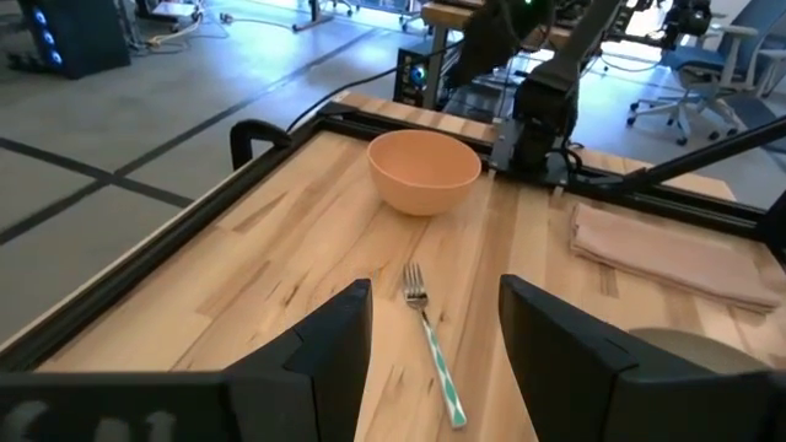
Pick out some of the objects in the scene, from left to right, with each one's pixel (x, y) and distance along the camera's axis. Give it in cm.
1. black computer tower: [81, 38], 266.5 cm
2. black computer tower: [410, 81], 252.4 cm
3. fork with green handle: [415, 295], 43.0 cm
4. orange bowl: [416, 172], 59.0 cm
5. blue office chair: [706, 77], 301.6 cm
6. beige plate: [716, 356], 32.5 cm
7. pink cloth: [720, 273], 49.6 cm

